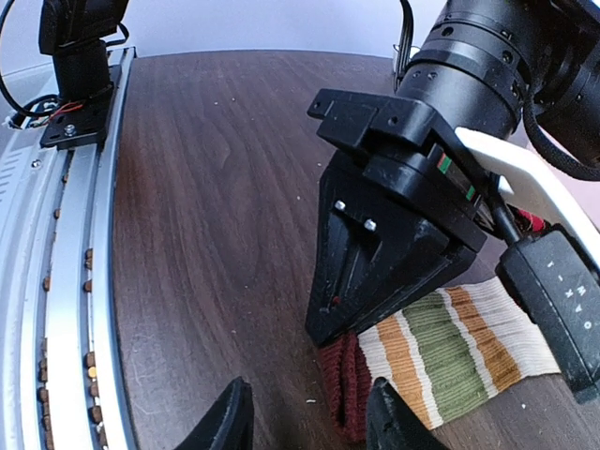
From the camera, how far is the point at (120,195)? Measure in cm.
20.7 cm
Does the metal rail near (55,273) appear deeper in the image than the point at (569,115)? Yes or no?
yes
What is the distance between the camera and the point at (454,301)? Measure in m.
0.188 m
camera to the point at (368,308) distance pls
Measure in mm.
124 mm
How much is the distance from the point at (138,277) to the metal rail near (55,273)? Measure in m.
0.057 m
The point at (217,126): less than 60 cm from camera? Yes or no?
yes
